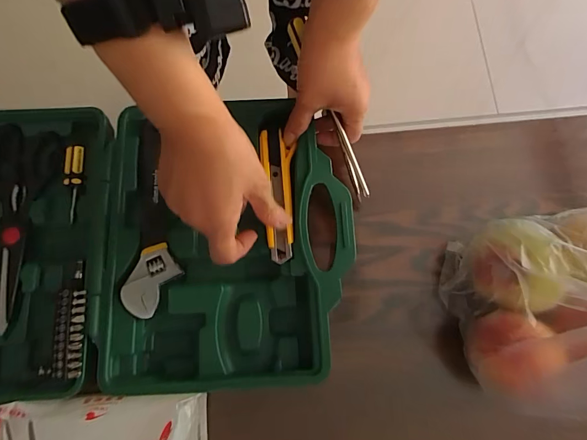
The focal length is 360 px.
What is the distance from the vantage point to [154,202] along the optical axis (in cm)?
35.3

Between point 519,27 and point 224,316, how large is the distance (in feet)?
7.34

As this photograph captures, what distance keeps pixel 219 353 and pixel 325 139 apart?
233 mm

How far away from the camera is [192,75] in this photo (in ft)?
0.76

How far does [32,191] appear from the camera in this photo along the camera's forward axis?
367 millimetres

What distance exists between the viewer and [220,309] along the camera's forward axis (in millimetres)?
335

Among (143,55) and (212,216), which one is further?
(212,216)

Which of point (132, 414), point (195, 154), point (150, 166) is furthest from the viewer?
point (150, 166)

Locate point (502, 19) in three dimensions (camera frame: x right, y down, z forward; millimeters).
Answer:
(1081, -1038, 1872)

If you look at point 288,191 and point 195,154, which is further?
point 288,191

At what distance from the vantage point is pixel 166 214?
353 mm

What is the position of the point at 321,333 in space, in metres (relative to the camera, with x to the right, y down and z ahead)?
(0.025, 0.101, 0.320)

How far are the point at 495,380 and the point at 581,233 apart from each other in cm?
14.7

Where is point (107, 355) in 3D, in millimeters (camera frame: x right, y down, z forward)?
(-163, 119, 317)

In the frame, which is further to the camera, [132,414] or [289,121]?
[289,121]

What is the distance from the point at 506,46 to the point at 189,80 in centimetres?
221.1

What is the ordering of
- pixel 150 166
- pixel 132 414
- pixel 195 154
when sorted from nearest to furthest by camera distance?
1. pixel 195 154
2. pixel 132 414
3. pixel 150 166

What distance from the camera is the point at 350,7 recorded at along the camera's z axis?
0.27 m

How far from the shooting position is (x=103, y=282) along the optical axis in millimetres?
330

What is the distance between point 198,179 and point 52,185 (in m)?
0.21

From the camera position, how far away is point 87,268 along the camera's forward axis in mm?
337

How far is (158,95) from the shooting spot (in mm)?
228

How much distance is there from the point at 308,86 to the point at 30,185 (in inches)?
11.73
